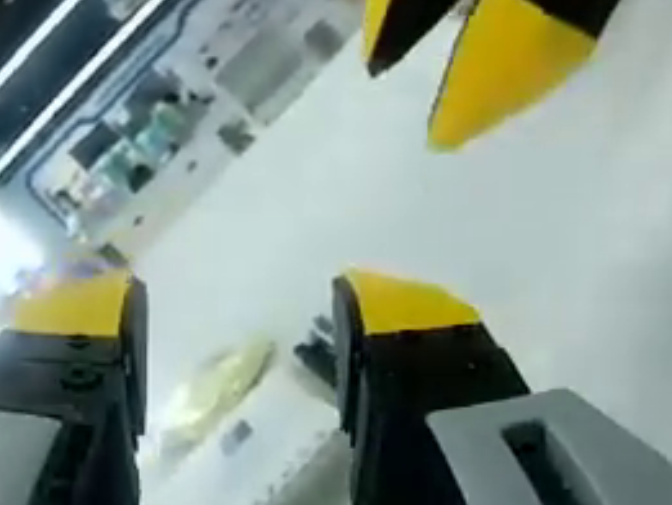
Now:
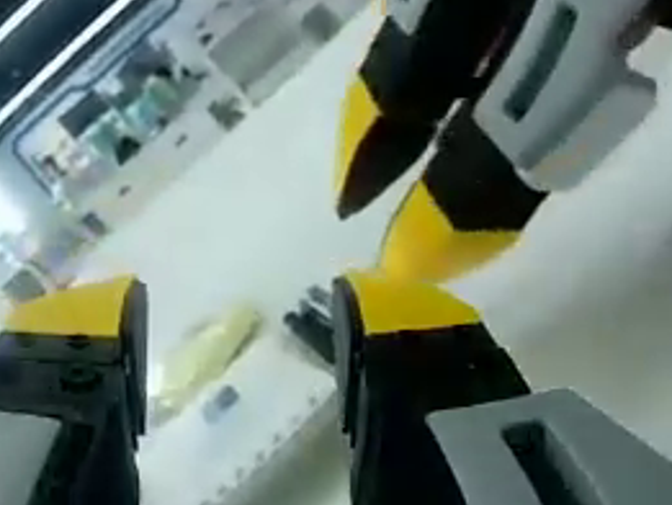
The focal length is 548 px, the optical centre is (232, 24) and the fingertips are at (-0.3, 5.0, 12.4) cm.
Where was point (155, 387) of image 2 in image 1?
[174, 412]
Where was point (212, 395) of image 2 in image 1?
[229, 427]
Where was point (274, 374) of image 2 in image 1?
[285, 407]
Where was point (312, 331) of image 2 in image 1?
[320, 359]
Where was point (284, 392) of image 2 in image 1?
[294, 425]
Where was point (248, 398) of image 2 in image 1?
[261, 430]
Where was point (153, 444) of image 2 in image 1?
[171, 473]
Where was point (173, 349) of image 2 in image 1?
[192, 376]
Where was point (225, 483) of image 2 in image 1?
out of view
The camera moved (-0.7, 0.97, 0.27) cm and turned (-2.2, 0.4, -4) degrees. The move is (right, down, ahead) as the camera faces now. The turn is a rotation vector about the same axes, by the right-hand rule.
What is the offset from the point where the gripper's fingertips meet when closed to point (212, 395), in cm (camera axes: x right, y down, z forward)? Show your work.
Match in image 1: (229, 427)
Lens distortion: too large to triangulate
Depth by eye ≈ 19.1 cm
Right of the camera ≈ -0.8 cm
Down from the camera ≈ 15.5 cm
Offset = (right, down, depth) − fingertips = (-0.8, 15.5, 19.1) − (-0.3, 5.0, 12.4) = (-0.5, 10.5, 6.7) cm
Would closing now pinch that exact spot? no
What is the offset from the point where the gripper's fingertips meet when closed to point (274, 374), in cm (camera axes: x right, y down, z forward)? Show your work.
Match in image 1: (285, 407)
Lens distortion: too large to triangulate
Depth by eye ≈ 17.7 cm
Right of the camera ≈ 1.6 cm
Down from the camera ≈ 13.3 cm
Offset = (right, down, depth) − fingertips = (1.6, 13.3, 17.7) − (-0.3, 5.0, 12.4) = (1.9, 8.3, 5.3) cm
Would closing now pinch that exact spot? no
